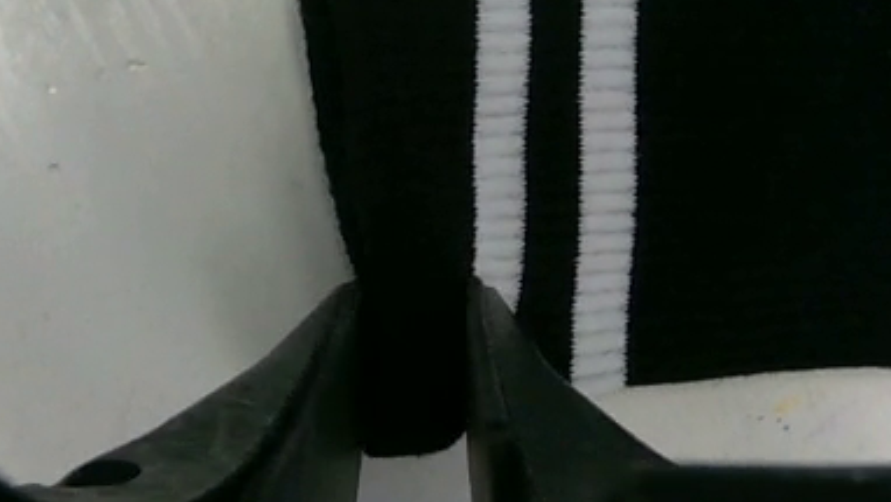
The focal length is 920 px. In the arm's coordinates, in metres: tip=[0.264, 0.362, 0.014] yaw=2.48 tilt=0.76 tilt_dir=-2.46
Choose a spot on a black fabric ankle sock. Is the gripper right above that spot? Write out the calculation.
Black fabric ankle sock: at (717, 169)
Spot straight below the gripper: (415, 306)
Gap right in the image ≈ 0.052 m
Gap up in the image ≈ 0.021 m
Image right, in the arm's axes = (cos(yaw), sin(yaw)) = (cos(2.48), sin(2.48)) = (-0.789, 0.614)
Image up, in the arm's axes = (-sin(yaw), cos(yaw)) = (-0.614, -0.789)
Move = gap right · image right + gap up · image up = 0.052 · (-0.789, 0.614) + 0.021 · (-0.614, -0.789) = (-0.054, 0.015) m
New position = tip + move = (0.264, 0.362) + (-0.054, 0.015) = (0.210, 0.377) m
Length of the move = √((-0.054)² + 0.015²) = 0.056 m
Lined up (within 0.02 m)? 0.056 ≥ 0.02, so no
